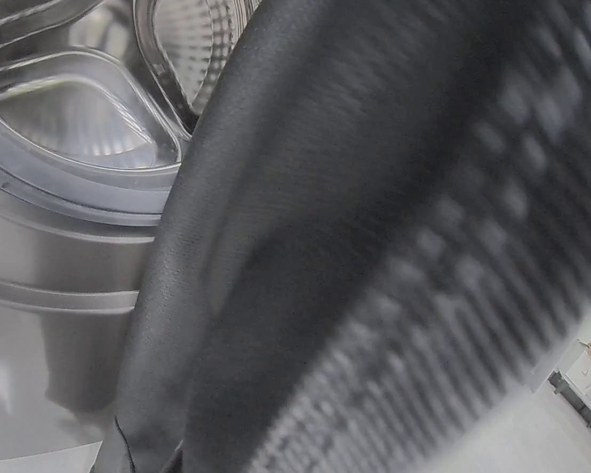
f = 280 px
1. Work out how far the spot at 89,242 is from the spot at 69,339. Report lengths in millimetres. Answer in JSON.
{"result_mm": 81}
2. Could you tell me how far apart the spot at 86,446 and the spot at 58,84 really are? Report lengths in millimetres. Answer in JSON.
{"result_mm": 486}
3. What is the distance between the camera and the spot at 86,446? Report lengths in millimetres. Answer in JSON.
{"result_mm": 201}
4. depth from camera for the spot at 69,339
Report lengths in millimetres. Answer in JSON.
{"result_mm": 145}
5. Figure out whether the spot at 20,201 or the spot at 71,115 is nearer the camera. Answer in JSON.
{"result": "spot at 20,201"}
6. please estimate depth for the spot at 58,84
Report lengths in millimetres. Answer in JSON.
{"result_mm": 271}
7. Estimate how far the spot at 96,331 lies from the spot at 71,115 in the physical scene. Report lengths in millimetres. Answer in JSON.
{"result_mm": 328}
